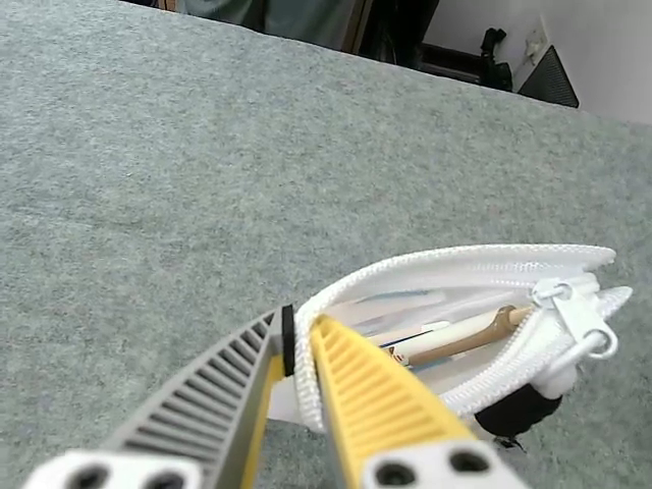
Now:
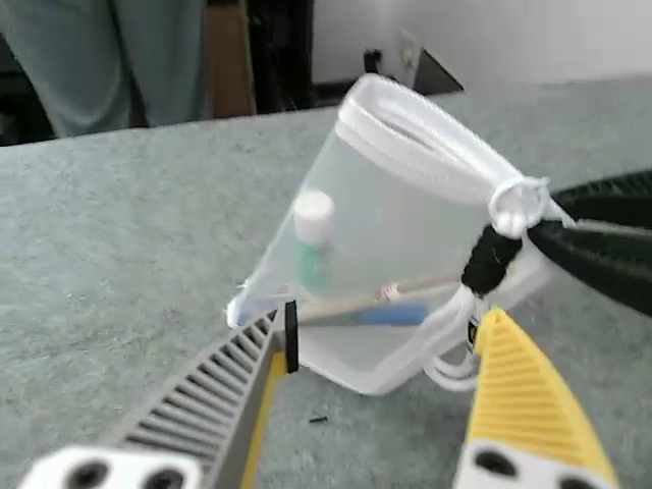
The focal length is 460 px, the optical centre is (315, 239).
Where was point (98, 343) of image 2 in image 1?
[141, 232]
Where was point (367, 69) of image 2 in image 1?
[483, 46]
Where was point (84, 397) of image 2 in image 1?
[112, 279]
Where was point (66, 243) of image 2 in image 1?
[141, 120]
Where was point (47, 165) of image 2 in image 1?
[146, 33]
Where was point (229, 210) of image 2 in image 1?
[308, 147]
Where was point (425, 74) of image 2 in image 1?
[543, 75]
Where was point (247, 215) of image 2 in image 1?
[324, 159]
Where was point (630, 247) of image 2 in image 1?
out of view
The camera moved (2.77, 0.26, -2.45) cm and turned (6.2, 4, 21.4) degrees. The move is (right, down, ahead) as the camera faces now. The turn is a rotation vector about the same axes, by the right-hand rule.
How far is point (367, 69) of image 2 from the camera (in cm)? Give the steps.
Match in image 1: (483, 46)
Lens distortion: small
Without the rotation = (483, 46) rotated by (-6.2, -4, -21.4) degrees = (374, 65)
Parallax in x = 374 − 367 = 7 px, too small to triangulate
Depth by eye ≈ 185.6 cm
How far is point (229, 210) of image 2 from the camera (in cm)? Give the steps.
Match in image 1: (308, 147)
Lens distortion: small
Without the rotation = (308, 147) rotated by (-6.2, -4, -21.4) degrees = (253, 211)
Parallax in x = 253 − 229 = 24 px
Pixels from centre = 253 − 315 = -62 px
Depth = (focal length × move right − pixels from centre × move ahead) ÷ parallax = (460 × 2.77 − (-62) × (-2.45)) ÷ 24 = (1274.2 − 151.9) ÷ 24 = 1122.3 ÷ 24 = 46.8 cm
